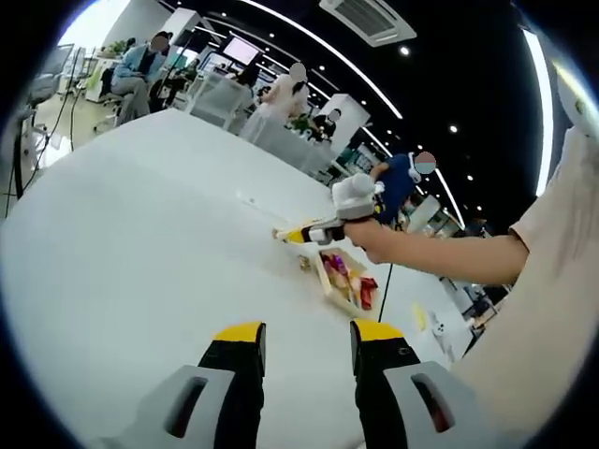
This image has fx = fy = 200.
the surface at (205,312) vs the surface at (280,69), which is further away The surface at (280,69)
What is the direct line distance between the surface at (372,307) and the surface at (280,69)? Around 6.677 m
Depth of the surface at (258,163) from the viewer? Around 0.773 m
Let me know the depth of the surface at (341,291). Around 0.423 m
How far into the scene is the surface at (447,243), counting from the camera? Around 0.249 m
Does the surface at (146,142) fall at a range of less than 0.8 m from the camera? Yes
